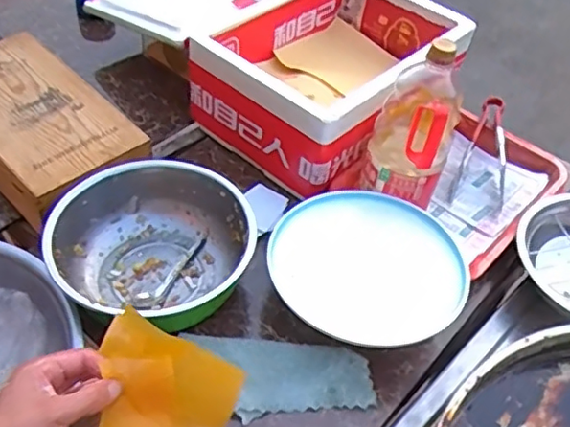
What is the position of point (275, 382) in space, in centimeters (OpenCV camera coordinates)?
(-1.2, 20.7, 74.3)

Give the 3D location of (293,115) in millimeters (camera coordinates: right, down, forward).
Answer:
(13, -146, 900)

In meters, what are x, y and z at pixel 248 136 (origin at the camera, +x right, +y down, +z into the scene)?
(-0.059, -0.125, 0.981)

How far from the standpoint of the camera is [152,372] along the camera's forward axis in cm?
45.6

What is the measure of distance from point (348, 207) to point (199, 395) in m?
0.45

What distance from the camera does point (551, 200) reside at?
0.95m

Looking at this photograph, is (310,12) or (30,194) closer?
(30,194)

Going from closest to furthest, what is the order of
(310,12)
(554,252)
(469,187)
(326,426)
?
(326,426) → (554,252) → (469,187) → (310,12)

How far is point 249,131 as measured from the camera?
97.4cm

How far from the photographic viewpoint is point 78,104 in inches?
35.96

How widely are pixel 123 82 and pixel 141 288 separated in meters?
0.48

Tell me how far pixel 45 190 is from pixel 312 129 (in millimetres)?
385

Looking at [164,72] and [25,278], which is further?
[164,72]

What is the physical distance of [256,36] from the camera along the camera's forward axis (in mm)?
1059

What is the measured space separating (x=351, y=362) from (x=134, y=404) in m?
0.36

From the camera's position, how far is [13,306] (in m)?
0.77

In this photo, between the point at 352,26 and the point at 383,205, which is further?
the point at 352,26

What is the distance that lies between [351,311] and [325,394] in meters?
0.11

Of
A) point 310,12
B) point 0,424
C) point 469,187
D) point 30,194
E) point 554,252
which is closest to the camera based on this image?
point 0,424

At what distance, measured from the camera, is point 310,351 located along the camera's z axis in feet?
2.52

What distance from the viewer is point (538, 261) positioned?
90.7 cm

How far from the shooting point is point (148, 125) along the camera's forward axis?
41.30 inches

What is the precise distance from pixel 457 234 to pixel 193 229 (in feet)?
1.34
